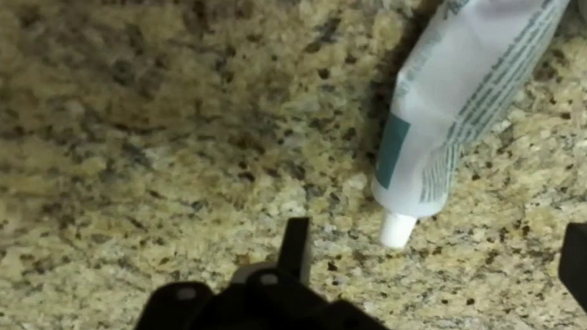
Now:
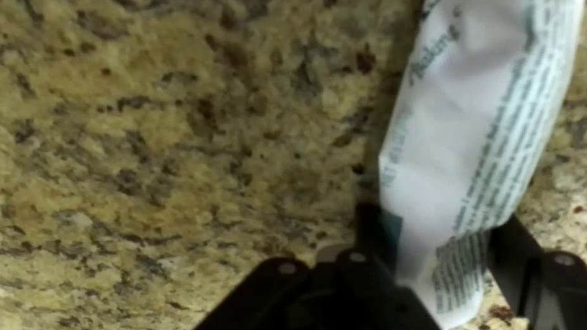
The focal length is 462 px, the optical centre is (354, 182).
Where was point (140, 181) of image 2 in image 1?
[134, 72]
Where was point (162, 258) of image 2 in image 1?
[147, 148]
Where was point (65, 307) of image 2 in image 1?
[50, 193]
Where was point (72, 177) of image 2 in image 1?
[70, 64]
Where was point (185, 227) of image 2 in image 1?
[170, 119]
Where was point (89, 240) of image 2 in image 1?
[79, 128]
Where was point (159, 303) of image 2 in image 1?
[139, 192]
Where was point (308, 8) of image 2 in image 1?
out of view
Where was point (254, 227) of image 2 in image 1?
[231, 122]
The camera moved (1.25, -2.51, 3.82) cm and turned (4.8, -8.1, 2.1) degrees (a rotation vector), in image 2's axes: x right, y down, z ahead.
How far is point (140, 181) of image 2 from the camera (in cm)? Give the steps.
Same point in image 1: (134, 72)
Lens distortion: small
Without the rotation = (134, 72) rotated by (-4.8, 8.1, -2.1) degrees = (209, 123)
Parallax in x = 209 - 140 = 69 px
Pixels from centre = 209 - 354 = -145 px
Depth = (focal length · move right - pixels from centre · move ahead) / parallax = (462 · 1.25 - (-145) · 3.82) / 69 = (577.5 - (-553.9)) / 69 = 1131.4 / 69 = 16.4 cm
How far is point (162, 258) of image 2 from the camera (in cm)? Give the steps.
Same point in image 1: (147, 148)
Lens distortion: small
Without the rotation = (147, 148) rotated by (-4.8, 8.1, -2.1) degrees = (221, 194)
Parallax in y = 194 - 258 = -64 px
Pixels from centre = 194 - 182 = 12 px
Depth = (focal length · move down - pixels from centre · move ahead) / parallax = (462 · (-2.51) - 12 · 3.82) / (-64) = (-1159.62 - 45.84) / (-64) = -1205.46 / (-64) = 18.8 cm
